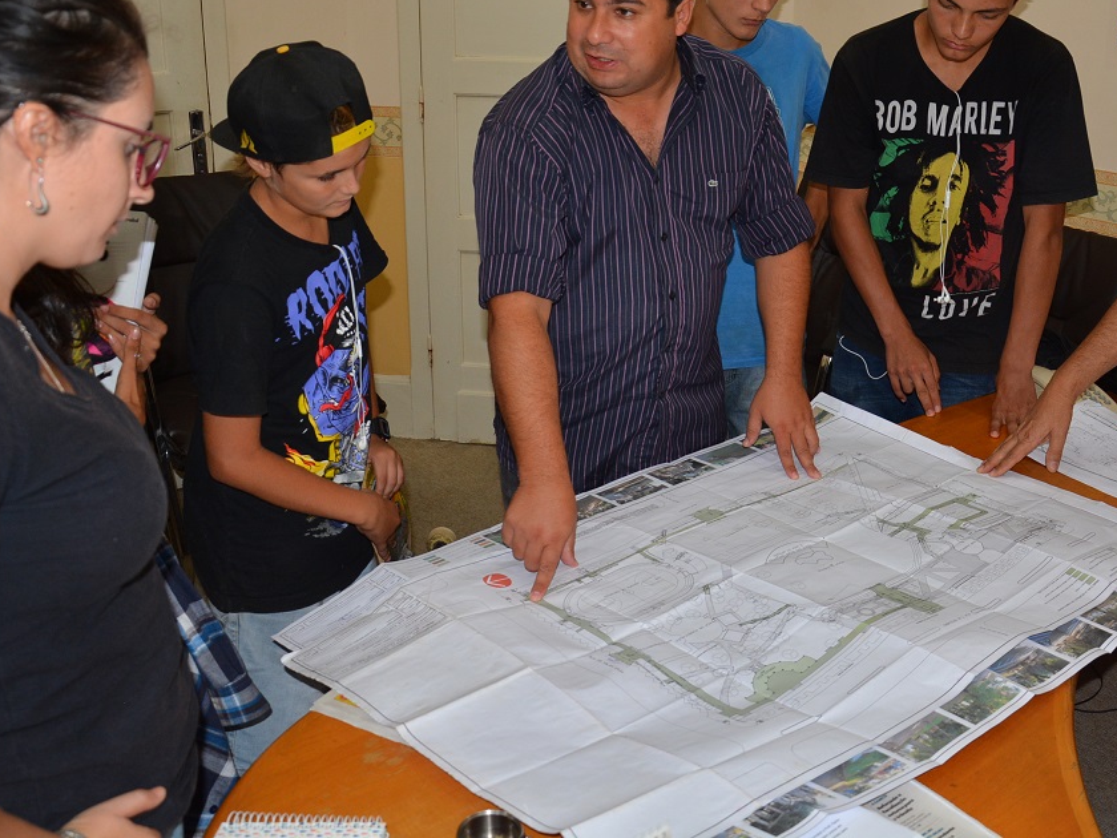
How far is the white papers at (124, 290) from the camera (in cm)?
180.4
